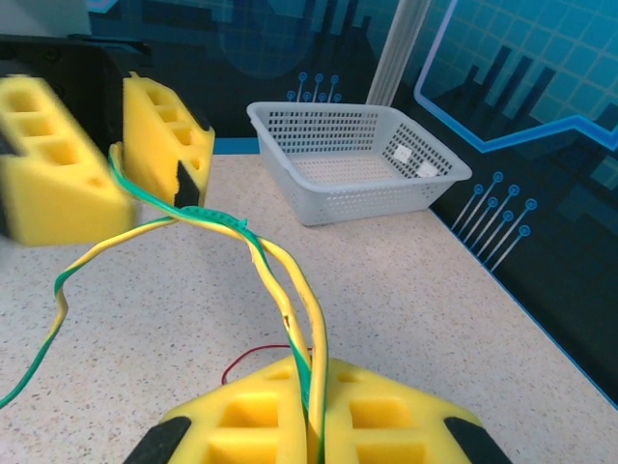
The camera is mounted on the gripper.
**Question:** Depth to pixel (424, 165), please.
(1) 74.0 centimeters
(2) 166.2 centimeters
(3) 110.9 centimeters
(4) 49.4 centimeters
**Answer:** (1)

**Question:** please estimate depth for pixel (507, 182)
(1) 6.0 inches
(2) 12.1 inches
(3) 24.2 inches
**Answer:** (3)

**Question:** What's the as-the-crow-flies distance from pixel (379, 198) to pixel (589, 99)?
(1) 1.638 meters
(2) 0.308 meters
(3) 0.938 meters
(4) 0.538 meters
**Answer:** (2)

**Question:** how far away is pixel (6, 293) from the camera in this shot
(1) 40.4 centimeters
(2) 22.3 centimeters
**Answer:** (1)

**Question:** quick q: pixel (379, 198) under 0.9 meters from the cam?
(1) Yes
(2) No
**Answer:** (1)

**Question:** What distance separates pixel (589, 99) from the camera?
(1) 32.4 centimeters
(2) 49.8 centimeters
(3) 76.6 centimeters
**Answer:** (2)

